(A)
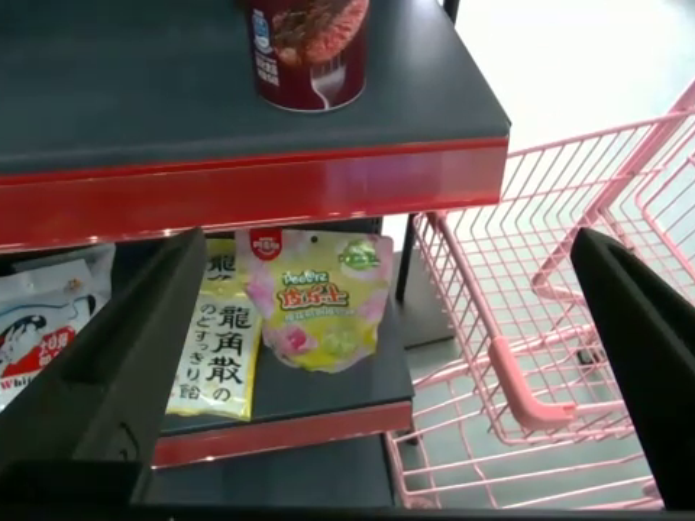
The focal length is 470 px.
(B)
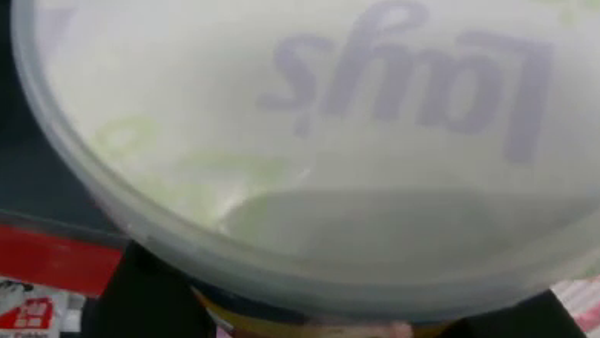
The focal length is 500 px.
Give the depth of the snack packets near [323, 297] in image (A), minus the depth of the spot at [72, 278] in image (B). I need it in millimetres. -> 216
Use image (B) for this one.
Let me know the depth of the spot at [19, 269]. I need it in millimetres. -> 340
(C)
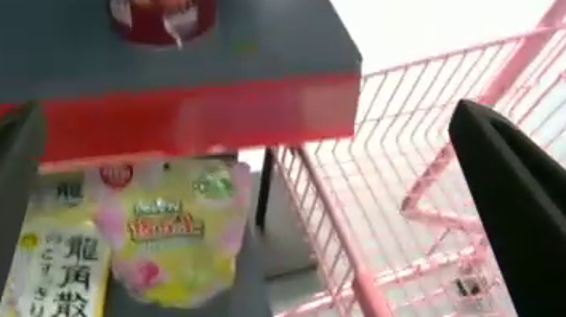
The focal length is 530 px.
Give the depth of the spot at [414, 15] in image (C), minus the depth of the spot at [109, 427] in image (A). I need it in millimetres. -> 1859
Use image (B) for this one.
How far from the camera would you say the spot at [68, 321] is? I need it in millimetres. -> 694
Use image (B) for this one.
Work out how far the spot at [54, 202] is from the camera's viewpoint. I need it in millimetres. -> 363
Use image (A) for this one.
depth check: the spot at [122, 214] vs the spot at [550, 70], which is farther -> spot at [550, 70]
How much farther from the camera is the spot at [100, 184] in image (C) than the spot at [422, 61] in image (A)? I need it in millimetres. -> 200
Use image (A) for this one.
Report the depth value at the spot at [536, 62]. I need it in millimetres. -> 1940
